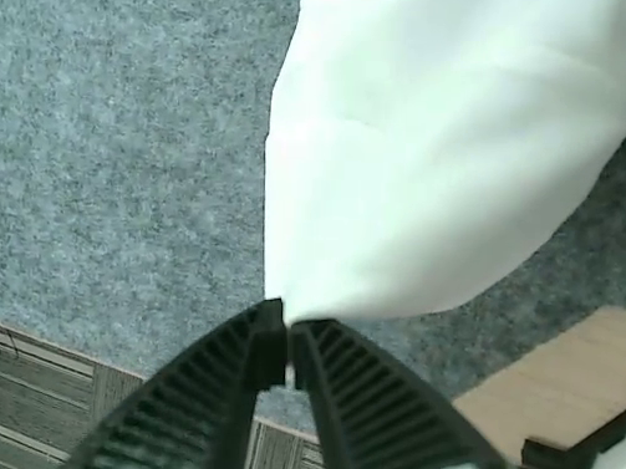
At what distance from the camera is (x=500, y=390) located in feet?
0.722

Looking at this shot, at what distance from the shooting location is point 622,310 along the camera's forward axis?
0.634 feet

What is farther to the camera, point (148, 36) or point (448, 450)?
point (148, 36)

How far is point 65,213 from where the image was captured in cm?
25.9

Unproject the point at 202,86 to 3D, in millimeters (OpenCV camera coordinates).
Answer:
(-44, -59, 223)

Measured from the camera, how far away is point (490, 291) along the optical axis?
20.8 cm

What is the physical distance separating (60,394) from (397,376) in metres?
1.421

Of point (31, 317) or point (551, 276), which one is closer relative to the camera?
point (551, 276)

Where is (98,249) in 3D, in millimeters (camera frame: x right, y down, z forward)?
(-98, 7, 258)

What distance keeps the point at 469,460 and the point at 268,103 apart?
16.3 cm

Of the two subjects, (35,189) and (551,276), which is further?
(35,189)

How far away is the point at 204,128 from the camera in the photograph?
0.228m

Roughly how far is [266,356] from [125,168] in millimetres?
152

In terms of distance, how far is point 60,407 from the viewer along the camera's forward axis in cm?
135.1

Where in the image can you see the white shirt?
(459, 108)

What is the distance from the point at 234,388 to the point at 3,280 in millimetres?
225

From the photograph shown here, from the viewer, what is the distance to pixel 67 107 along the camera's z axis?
0.244m

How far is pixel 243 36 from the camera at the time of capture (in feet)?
0.699
